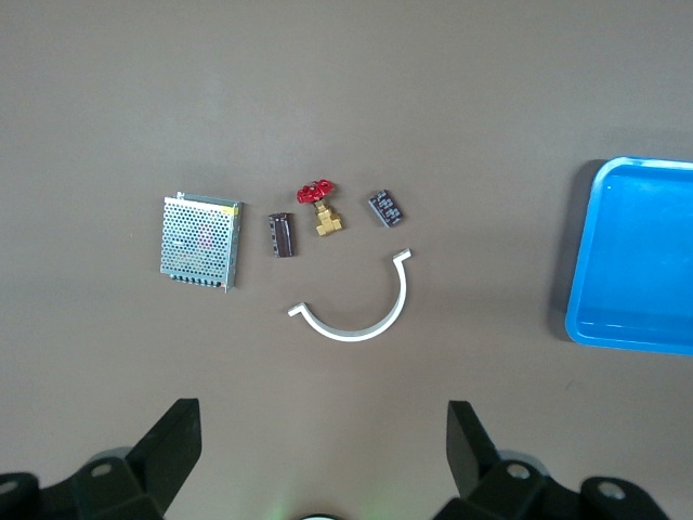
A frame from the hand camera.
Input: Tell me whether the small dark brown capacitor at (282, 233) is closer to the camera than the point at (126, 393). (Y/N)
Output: Y
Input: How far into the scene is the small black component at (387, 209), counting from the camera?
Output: 23.0 inches
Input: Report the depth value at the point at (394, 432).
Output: 26.6 inches
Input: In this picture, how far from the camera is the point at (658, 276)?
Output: 23.6 inches
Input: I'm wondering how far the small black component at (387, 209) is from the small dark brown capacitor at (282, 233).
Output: 6.0 inches
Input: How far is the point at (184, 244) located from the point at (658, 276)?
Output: 27.0 inches
